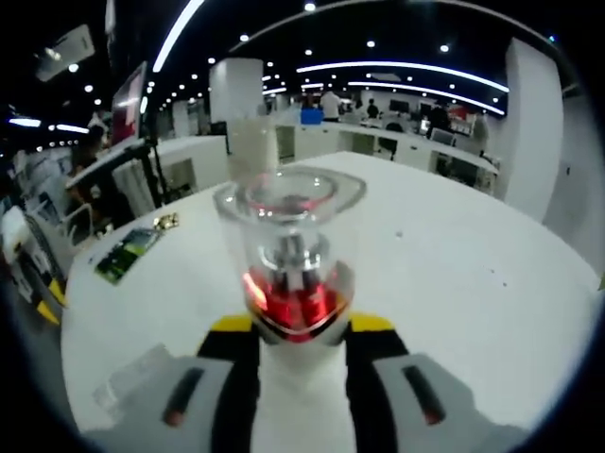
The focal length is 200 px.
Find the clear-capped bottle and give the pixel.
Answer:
(291, 269)

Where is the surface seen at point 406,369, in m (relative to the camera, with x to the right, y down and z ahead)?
(0.034, 0.048, 0.046)

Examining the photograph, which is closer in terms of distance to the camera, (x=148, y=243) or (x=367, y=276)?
(x=367, y=276)

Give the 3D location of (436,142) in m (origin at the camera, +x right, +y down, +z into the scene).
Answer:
(2.002, -1.249, 2.290)

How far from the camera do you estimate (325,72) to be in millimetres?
4574

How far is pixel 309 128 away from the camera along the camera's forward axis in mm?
2498

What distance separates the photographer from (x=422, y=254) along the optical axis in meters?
0.27

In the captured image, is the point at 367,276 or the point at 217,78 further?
the point at 217,78

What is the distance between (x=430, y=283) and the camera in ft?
0.72

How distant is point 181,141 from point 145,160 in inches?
81.20

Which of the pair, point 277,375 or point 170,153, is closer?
point 277,375

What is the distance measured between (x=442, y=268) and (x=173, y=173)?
2.24 metres

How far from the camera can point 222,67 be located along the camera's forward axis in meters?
2.98

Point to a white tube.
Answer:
[251,142]

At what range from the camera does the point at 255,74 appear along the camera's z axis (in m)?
3.42

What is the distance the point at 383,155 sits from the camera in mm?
3006

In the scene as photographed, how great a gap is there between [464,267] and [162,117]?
18.717 feet

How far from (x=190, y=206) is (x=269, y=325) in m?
0.45

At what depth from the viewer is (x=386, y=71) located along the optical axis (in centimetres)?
382.1
